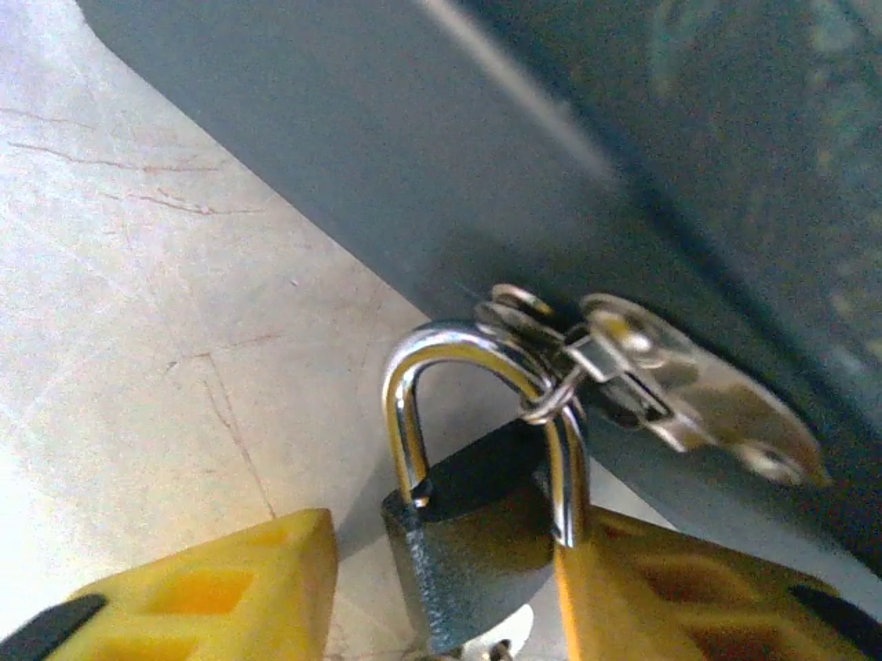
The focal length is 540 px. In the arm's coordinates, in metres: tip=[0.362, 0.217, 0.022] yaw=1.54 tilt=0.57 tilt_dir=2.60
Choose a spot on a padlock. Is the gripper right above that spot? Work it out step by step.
Padlock: at (473, 526)
Going straight down, the gripper lands at: (443, 536)
Gap right in the picture ≈ -0.001 m
Gap up in the picture ≈ 0.007 m
Picture right, in the arm's axes = (cos(yaw), sin(yaw)) = (cos(1.54), sin(1.54)) = (0.031, 1.000)
Picture up, in the arm's axes = (-sin(yaw), cos(yaw)) = (-1.000, 0.031)
Move = gap right * picture right + gap up * picture up = -0.001 * (0.031, 1.000) + 0.007 * (-1.000, 0.031) = (-0.007, -0.001) m
New position = tip + move = (0.362, 0.217) + (-0.007, -0.001) = (0.355, 0.216) m
Distance to move = sqrt((-0.007)^2 + (-0.001)^2) = 0.007 m
Lined up (within 0.02 m)? 0.007 < 0.02, so yes
